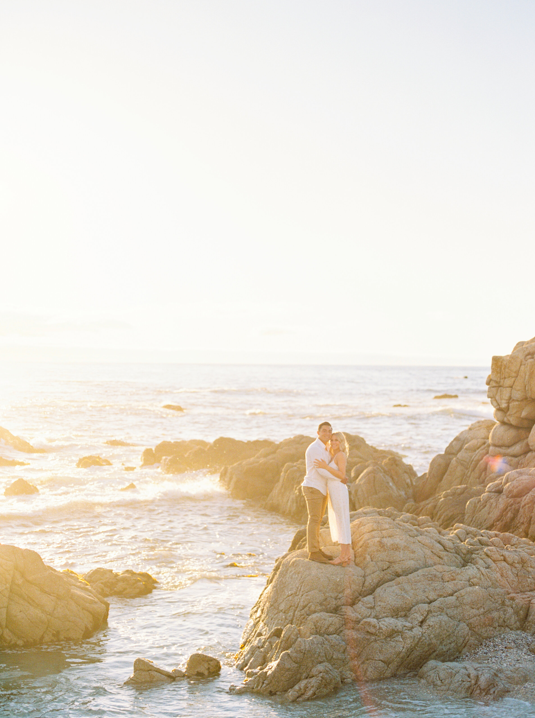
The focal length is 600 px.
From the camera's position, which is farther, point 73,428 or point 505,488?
point 73,428

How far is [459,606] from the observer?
337 inches

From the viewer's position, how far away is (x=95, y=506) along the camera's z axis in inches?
762

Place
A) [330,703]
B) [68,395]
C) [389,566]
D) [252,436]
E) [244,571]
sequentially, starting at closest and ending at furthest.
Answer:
[330,703] → [389,566] → [244,571] → [252,436] → [68,395]

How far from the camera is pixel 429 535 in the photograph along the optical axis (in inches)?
388

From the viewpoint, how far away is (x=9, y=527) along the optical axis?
1673 cm

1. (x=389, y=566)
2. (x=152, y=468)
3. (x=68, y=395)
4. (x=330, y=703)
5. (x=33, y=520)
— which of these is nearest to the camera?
(x=330, y=703)

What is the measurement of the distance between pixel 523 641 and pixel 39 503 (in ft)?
51.4

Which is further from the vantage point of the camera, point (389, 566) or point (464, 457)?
point (464, 457)

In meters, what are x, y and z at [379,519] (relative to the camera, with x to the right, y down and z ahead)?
(1.87, 2.69, 10.02)

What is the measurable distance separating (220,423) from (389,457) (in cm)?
2628

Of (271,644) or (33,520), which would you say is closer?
(271,644)

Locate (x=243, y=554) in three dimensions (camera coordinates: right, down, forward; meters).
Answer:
(-0.59, 4.81, 14.65)

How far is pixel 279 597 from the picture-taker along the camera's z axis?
29.5 feet

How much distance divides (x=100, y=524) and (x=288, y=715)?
37.1 ft

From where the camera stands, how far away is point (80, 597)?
1021cm

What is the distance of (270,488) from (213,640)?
1190cm

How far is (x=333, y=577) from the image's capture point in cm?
888

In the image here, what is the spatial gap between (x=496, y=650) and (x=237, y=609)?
4671 millimetres

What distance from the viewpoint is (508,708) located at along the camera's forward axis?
6982 mm

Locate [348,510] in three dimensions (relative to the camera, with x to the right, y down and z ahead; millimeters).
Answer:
(1222, 2299, 9077)

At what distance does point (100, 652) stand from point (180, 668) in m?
1.42

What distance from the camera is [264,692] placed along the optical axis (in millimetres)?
7799
